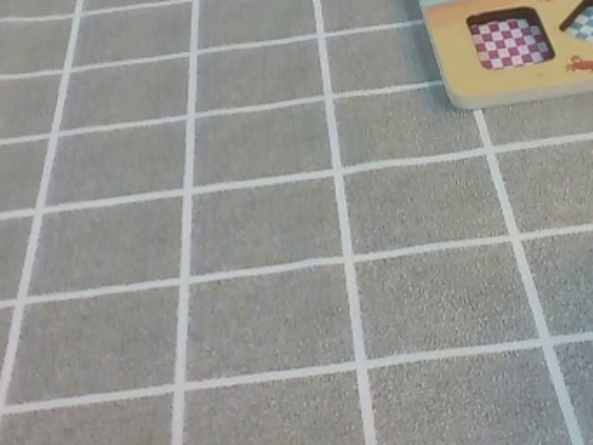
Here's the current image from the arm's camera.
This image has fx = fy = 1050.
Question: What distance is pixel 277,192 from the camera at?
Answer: approx. 32.8 cm

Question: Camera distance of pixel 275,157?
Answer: approx. 34.1 cm

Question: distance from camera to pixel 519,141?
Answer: approx. 32.6 cm

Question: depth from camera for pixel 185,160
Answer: approx. 34.7 cm

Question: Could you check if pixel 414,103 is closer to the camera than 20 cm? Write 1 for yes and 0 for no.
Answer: 0

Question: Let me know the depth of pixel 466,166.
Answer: approx. 32.2 cm

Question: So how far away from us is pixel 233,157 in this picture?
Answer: approx. 34.4 cm

